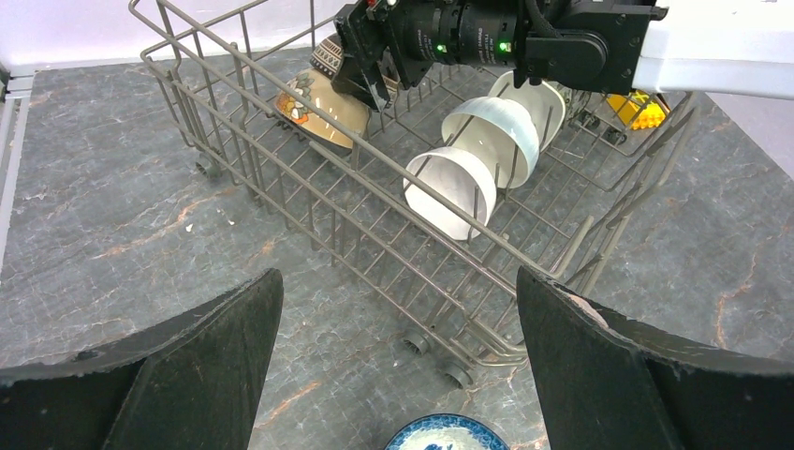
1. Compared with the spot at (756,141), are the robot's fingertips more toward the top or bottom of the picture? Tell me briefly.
The robot's fingertips are nearer the bottom of the picture than the spot at (756,141).
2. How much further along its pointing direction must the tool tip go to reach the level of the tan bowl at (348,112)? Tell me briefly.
Roughly 31.1 centimetres.
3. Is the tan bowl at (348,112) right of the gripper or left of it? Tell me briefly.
Left.
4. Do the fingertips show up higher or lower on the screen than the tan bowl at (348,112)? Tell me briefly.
The fingertips are lower in the image.
